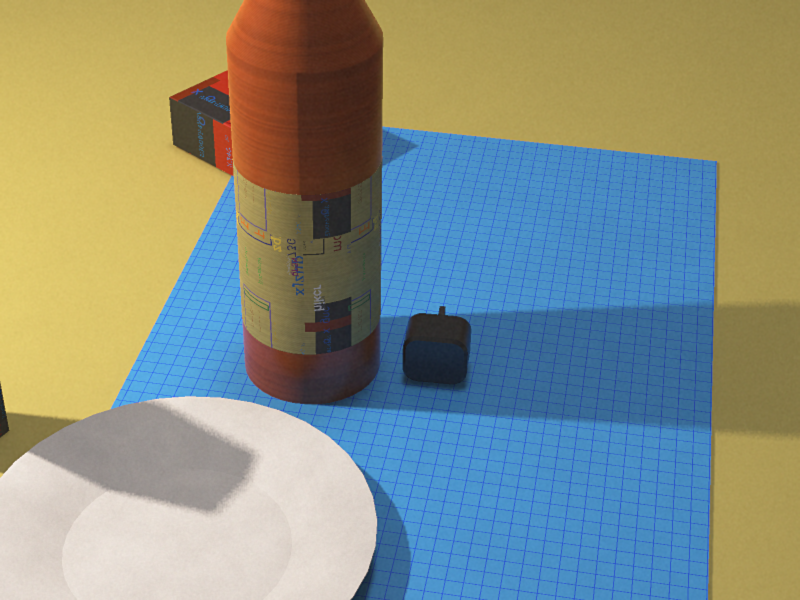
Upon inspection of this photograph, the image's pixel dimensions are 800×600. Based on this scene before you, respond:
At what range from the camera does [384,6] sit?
4.636ft

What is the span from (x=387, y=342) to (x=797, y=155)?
16.27 inches

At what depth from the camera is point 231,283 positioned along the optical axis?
41.18 inches

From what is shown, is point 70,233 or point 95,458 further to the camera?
point 70,233

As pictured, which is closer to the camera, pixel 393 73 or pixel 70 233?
pixel 70 233

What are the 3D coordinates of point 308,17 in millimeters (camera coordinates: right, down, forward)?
(-49, -151, 801)

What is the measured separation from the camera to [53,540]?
835 millimetres

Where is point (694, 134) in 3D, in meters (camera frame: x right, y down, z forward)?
(0.241, -0.135, 1.228)

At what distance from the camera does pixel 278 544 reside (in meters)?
0.838

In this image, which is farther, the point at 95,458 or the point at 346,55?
the point at 95,458

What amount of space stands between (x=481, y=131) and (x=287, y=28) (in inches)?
17.42

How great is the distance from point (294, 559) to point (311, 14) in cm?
29.7

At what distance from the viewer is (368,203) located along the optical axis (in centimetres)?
87.7

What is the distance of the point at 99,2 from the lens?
141.1 cm

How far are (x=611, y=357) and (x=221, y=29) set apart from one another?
0.565m

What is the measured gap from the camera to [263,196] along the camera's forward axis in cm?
85.9

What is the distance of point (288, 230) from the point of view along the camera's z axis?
0.866 meters
